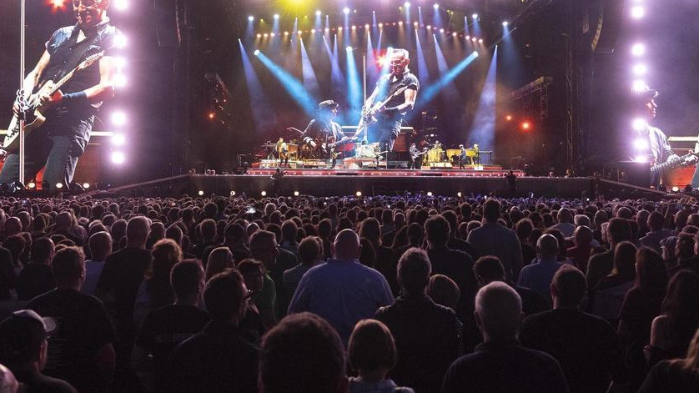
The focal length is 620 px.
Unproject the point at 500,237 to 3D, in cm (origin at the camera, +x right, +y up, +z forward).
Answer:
(158, -43, 663)

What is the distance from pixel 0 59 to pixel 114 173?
23.8 feet

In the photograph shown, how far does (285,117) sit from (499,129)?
1094cm

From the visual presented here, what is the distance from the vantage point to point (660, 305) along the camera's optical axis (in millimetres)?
3830

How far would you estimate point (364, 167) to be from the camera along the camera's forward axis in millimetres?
25788

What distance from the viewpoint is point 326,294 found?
4.16 m

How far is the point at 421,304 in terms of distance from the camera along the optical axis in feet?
11.6

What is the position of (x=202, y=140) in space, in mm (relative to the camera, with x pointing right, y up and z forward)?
(-5625, 2136, 23663)

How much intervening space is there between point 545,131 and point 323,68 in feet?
41.4

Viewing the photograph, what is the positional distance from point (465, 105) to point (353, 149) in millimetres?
8050

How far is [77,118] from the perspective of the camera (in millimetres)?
20005

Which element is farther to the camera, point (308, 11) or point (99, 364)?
point (308, 11)

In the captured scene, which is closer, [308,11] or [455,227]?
[455,227]

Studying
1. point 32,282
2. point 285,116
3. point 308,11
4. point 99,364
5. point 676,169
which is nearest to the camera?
point 99,364

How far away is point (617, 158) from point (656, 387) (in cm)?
1978

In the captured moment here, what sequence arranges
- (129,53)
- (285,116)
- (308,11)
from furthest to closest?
(285,116)
(308,11)
(129,53)

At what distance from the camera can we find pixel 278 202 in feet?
40.2

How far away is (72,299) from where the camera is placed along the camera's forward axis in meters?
3.46

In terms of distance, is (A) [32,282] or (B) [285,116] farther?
(B) [285,116]

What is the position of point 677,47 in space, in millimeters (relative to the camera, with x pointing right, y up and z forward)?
(11979, 5459, 22816)

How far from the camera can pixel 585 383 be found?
3.29 metres

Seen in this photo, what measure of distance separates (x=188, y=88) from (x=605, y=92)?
14076 millimetres

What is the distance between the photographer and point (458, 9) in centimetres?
2634
